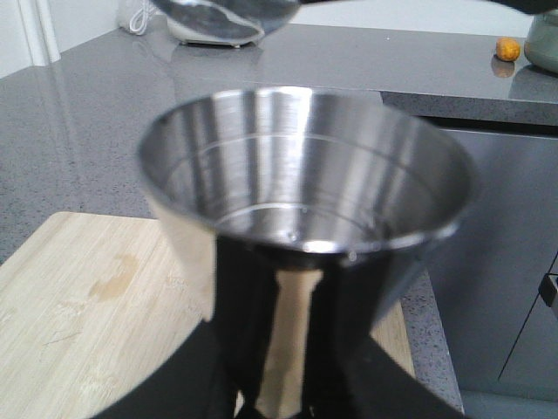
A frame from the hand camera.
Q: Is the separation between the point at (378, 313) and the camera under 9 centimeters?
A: Yes
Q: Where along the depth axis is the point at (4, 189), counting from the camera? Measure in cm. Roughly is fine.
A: Around 42 centimeters
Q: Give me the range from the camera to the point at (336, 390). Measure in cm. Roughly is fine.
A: Around 7 centimeters
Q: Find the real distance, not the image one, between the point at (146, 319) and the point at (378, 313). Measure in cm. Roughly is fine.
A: Around 23 centimeters
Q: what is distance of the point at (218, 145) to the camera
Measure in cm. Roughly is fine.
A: Around 11 centimeters
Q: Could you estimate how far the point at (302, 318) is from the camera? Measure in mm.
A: Around 63 millimeters
